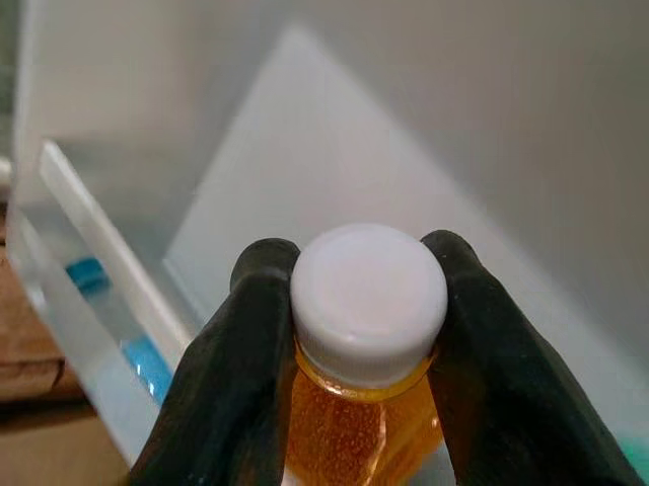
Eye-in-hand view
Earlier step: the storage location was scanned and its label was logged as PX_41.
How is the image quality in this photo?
Somewhat soft, with a blurry background
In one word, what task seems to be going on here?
Grasping
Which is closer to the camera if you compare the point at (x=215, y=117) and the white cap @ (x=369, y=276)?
white cap @ (x=369, y=276)
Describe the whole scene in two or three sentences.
Two black gripper fingers hold a capped bottle with orange-amber contents, seen from above. Behind it are plain whitish surfaces that look like the inside of a box or cabinet. On the left there is a pale ledge or rack with blue items behind it, and some brown surfaces beyond.
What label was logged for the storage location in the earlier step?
PX_41
